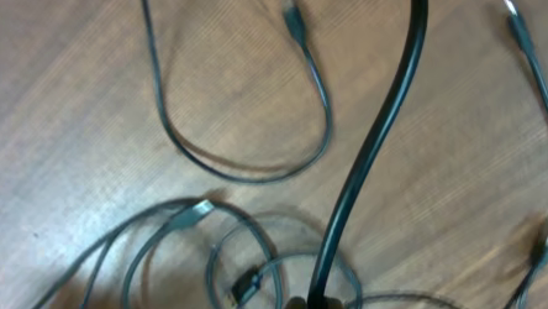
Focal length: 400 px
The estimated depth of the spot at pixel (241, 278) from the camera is 26 centimetres.
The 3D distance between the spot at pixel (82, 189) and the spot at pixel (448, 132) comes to 24 centimetres.
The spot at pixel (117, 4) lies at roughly 26 centimetres from the camera.
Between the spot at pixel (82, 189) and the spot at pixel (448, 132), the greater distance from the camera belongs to the spot at pixel (82, 189).
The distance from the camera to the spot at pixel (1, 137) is 29 centimetres.
